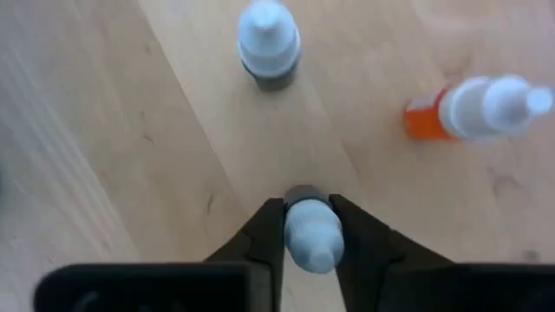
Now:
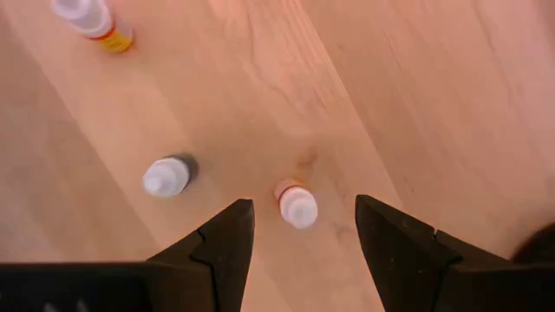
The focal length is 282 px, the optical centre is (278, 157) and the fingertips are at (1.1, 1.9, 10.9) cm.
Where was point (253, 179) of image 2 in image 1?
[377, 88]
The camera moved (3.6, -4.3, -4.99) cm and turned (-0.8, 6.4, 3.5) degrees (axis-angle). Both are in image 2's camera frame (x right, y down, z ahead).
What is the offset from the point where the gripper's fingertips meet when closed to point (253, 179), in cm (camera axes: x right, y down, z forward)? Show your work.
Same point in image 1: (377, 88)
Lens distortion: small
Without the rotation = (377, 88) rotated by (0.8, -6.4, -3.5) degrees = (339, 81)
Disparity in y = 81 − 179 = -98 px
Pixels from centre = 81 − 157 = -76 px
Depth = (focal length × move down − pixels from centre × move ahead) / disparity = (282 × (-4.3) − (-76) × (-4.99)) / (-98) = (-1212.6 − 379.24) / (-98) = -1591.84 / (-98) = 16.2 cm
Right of the camera = (x − centre x) × depth / focal length = (253 − 278) × 16.2 / 282 = -1.4 cm
Down from the camera = (y − centre y) × depth / focal length = (179 − 157) × 16.2 / 282 = 1.3 cm
Offset = (right, down, depth) − fingertips = (-1.4, 1.3, 16.2) − (1.1, 1.9, 10.9) = (-2.5, -0.6, 5.3) cm
Would closing now pinch that exact spot? no
